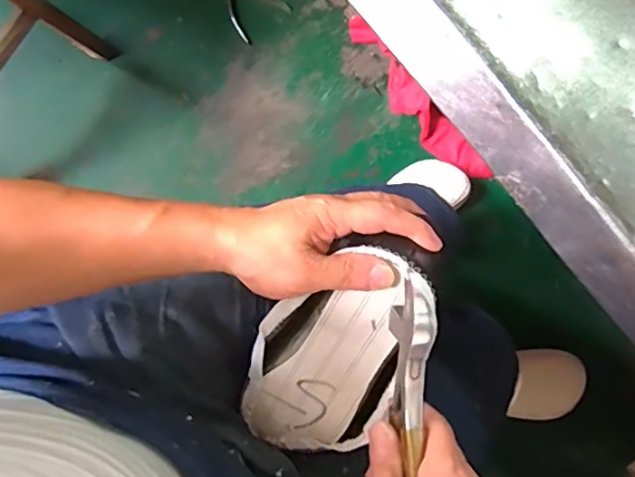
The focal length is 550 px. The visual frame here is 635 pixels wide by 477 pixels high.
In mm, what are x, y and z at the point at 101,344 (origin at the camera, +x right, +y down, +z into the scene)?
(-168, 81, 434)

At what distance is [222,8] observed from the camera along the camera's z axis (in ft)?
3.51

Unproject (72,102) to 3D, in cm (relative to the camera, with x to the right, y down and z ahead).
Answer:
(-51.4, -28.4, 112.7)

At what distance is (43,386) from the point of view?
0.39 metres

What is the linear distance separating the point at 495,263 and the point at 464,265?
5.6cm

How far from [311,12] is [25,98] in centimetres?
59.3

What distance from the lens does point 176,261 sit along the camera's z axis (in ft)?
1.24

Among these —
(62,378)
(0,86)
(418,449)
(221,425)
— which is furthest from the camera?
(0,86)

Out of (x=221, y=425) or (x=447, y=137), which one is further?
(x=447, y=137)

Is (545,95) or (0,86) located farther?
(0,86)

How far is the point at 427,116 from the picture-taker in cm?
103.5

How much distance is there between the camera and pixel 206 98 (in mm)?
1057

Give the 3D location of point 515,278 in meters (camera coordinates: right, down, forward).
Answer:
(0.368, 0.072, 1.051)

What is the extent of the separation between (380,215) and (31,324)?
0.30 metres

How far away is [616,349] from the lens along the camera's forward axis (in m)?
0.95

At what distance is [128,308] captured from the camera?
448mm

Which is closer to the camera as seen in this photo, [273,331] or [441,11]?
[441,11]

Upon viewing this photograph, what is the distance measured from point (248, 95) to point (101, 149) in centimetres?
29.9

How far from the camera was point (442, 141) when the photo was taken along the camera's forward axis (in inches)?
41.08

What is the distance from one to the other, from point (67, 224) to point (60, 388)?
12.0 cm

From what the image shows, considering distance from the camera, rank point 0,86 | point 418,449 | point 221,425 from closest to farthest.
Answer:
point 418,449
point 221,425
point 0,86

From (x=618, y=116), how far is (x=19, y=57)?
1027mm

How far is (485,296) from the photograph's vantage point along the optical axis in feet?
3.54
